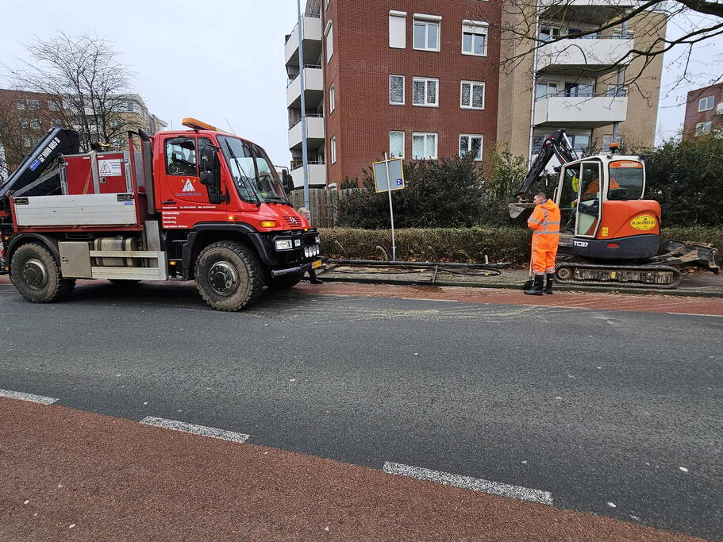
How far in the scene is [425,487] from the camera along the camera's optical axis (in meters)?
2.42

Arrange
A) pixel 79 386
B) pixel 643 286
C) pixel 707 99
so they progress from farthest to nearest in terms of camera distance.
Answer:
pixel 707 99 > pixel 643 286 > pixel 79 386

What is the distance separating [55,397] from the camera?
11.8 ft

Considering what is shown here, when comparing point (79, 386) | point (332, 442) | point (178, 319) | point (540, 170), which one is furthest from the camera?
point (540, 170)

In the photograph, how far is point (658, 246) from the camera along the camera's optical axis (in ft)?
28.8

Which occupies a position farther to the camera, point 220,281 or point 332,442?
point 220,281

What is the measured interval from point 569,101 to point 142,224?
20.4m

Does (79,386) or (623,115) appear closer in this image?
(79,386)

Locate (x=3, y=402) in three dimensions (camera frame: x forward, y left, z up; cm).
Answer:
(352, 305, -112)

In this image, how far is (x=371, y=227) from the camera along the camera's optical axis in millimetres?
13367

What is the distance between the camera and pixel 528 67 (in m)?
20.5

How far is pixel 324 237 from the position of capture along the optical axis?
39.1 feet

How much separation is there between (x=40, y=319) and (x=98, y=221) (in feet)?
5.90

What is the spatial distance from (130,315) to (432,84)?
1920cm

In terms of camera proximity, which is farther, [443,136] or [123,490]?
[443,136]

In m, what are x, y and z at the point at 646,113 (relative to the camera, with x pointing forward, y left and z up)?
(22.17, -14.85, 8.20)

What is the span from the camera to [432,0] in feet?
67.4

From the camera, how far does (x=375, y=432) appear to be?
302 cm

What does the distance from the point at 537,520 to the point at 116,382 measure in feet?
12.0

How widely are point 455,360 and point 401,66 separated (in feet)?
64.4

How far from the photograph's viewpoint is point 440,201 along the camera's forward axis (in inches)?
507

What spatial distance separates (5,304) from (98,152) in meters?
3.29

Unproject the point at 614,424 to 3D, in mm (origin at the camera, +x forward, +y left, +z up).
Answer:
(3127, -1864, -1135)
